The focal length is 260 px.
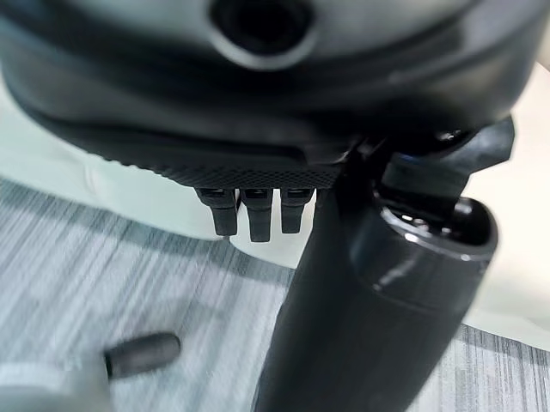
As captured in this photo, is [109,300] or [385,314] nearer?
[385,314]

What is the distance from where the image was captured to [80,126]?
0.183 feet

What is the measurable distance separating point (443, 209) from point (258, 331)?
614 millimetres

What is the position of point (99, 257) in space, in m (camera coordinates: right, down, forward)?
(-0.403, 0.088, 0.559)

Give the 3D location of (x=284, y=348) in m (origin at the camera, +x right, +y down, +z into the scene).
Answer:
(-0.001, 0.044, 0.086)

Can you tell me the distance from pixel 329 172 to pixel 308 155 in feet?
0.04

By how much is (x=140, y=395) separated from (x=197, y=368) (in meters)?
0.11

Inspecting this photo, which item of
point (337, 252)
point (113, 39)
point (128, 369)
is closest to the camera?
point (113, 39)

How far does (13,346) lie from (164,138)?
69.5 centimetres

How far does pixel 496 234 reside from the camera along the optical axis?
0.203 feet

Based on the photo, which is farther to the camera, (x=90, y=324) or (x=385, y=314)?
(x=90, y=324)

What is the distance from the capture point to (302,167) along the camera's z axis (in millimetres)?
68

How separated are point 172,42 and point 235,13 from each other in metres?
0.01

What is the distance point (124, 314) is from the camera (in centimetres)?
54.2

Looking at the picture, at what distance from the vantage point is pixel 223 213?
139 mm

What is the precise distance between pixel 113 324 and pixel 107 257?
0.457 ft

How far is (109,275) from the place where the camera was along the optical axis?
555 mm

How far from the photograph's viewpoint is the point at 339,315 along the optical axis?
0.07m

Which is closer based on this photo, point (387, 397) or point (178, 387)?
point (387, 397)

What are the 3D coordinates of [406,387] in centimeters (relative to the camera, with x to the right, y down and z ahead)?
(3.3, 4.8, 7.2)

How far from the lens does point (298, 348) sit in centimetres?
8.0

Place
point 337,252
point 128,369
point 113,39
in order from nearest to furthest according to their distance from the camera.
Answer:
point 113,39
point 337,252
point 128,369

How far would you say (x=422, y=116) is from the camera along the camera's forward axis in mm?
55
